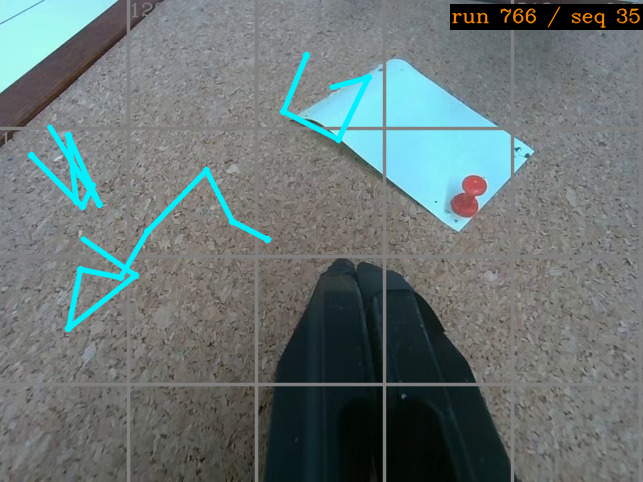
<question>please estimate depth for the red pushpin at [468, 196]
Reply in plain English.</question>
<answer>The camera is 11.8 centimetres from the red pushpin at [468, 196].</answer>
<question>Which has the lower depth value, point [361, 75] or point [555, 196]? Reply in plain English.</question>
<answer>It looks like point [555, 196] is nearer.</answer>
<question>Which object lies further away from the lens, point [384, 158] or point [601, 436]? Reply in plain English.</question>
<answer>Point [384, 158], I'd say.</answer>
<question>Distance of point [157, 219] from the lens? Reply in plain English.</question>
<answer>Depth: 11.6 centimetres.</answer>
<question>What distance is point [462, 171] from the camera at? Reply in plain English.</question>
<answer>Roughly 13.3 centimetres.</answer>
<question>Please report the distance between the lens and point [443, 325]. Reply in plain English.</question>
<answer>It's about 10.0 centimetres away.</answer>
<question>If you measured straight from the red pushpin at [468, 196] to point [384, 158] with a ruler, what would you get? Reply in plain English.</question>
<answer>Looks like 3.1 centimetres.</answer>
